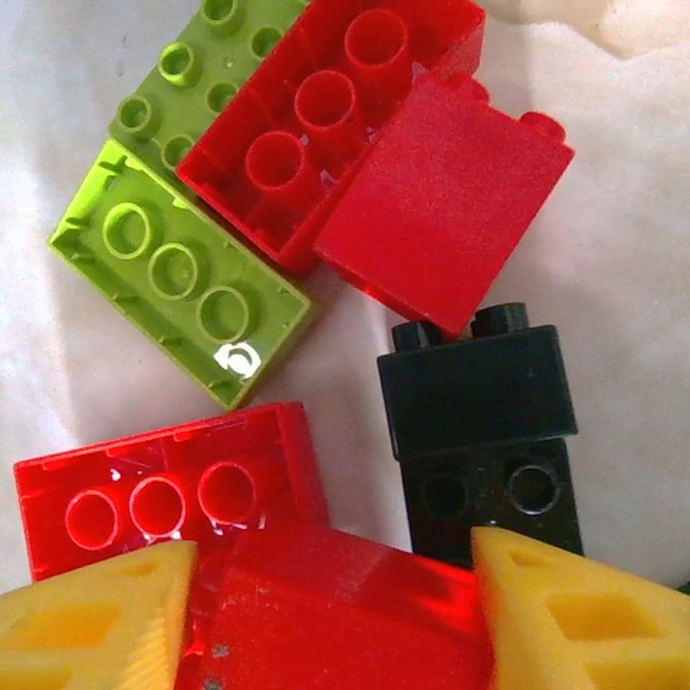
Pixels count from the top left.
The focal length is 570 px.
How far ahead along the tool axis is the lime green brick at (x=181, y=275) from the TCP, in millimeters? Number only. 58
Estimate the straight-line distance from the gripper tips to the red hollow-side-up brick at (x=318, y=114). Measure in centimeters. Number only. 8.9
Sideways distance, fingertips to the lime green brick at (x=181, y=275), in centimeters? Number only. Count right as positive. -3.2
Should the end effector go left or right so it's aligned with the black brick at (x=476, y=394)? right
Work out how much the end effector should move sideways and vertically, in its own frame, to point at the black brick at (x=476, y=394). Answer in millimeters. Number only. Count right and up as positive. (27, 23)
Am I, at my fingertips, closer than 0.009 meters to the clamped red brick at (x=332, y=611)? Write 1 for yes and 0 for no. 0
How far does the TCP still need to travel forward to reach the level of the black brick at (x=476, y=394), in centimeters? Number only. 1.7
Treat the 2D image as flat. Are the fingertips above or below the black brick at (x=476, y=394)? below
